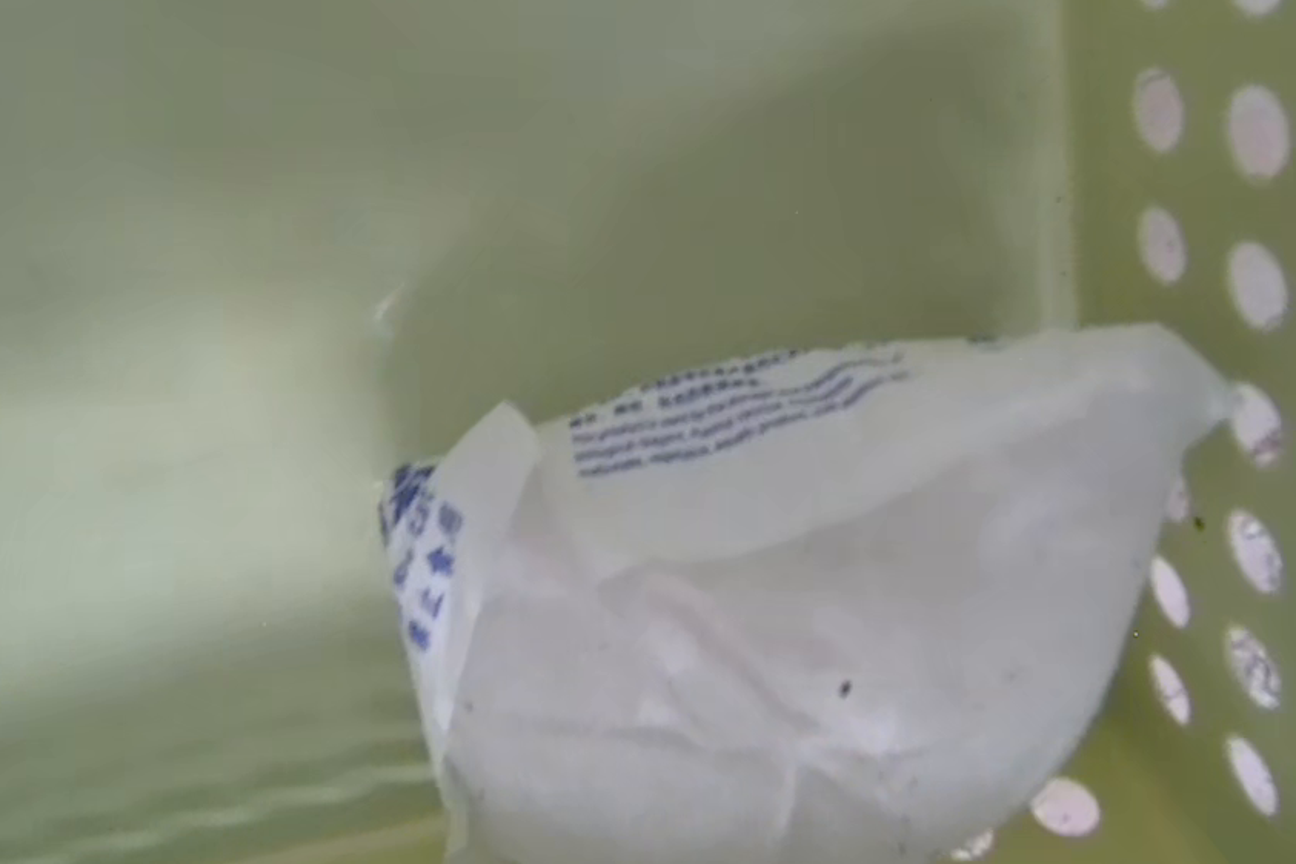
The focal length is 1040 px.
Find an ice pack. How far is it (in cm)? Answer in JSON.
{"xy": [789, 641], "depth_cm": 11.7}
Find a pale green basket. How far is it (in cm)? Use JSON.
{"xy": [1201, 129], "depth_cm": 10.9}
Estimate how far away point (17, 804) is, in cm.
16.1
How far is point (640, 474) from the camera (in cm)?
12.1
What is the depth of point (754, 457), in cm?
11.9
